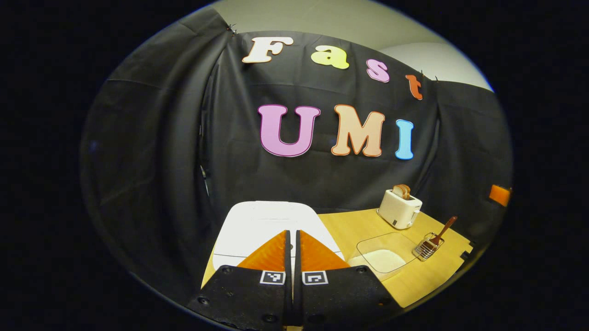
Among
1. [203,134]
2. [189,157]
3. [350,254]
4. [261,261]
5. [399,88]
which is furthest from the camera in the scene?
[399,88]

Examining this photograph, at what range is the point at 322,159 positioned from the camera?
76.2 cm

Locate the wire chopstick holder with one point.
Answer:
(427, 247)

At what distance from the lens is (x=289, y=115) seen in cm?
69.7

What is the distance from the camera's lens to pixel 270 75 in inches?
24.63

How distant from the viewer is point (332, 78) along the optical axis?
25.43 inches

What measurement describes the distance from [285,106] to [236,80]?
0.34m

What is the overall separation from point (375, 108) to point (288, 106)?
0.51m

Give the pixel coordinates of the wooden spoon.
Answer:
[444,229]

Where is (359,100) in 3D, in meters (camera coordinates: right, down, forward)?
(0.365, -0.433, 0.690)

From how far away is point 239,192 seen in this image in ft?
2.39

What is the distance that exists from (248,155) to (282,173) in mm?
203

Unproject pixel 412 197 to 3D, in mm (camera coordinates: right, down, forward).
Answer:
(598, 169, 554)

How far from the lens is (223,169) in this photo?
2.184 ft

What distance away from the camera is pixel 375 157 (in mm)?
784

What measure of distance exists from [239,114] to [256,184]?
1.393ft

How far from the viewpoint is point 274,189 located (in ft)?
2.53

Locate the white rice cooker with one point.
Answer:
[272,225]

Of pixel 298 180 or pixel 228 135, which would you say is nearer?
pixel 228 135

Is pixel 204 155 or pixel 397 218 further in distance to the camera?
pixel 204 155
